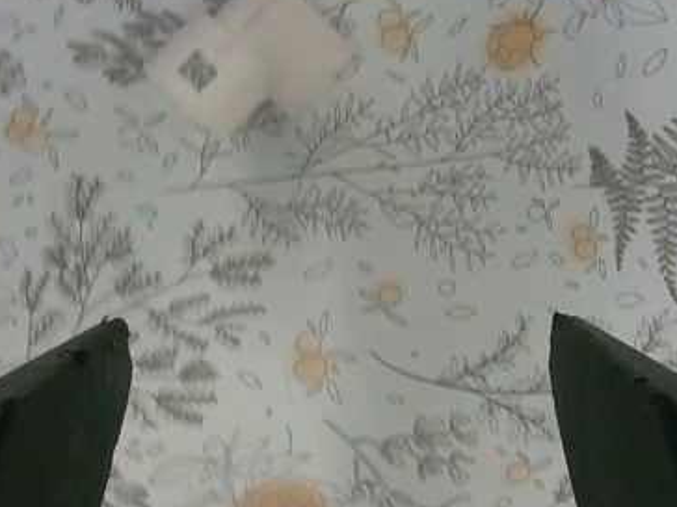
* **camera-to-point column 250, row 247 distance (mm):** 281
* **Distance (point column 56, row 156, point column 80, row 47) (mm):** 42
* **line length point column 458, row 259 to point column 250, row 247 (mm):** 81
